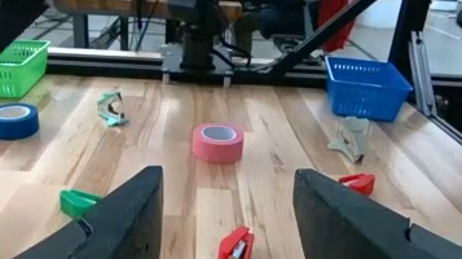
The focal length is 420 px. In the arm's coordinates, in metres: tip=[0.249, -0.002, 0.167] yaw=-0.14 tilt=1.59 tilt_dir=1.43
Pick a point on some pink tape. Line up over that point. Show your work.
Pink tape: at (218, 137)
Going straight down, the gripper lands: below the image
Offset right in the image ≈ 0.025 m
Offset up in the image ≈ 0.379 m
Image right, in the arm's axes = (cos(yaw), sin(yaw)) = (cos(-0.14), sin(-0.14)) = (0.990, -0.140)
Image up, in the arm's axes = (-sin(yaw), cos(yaw)) = (0.140, 0.990)
Move = offset right * image right + offset up * image up = 0.025 * (0.990, -0.140) + 0.379 * (0.140, 0.990) = (0.078, 0.372) m
Goal = tip + move = (0.249, -0.002) + (0.078, 0.372) = (0.327, 0.370) m
Distance to move = sqrt(0.078^2 + 0.372^2) = 0.380 m
Already lined up (within 0.02 m)? 0.380 >= 0.02, so no
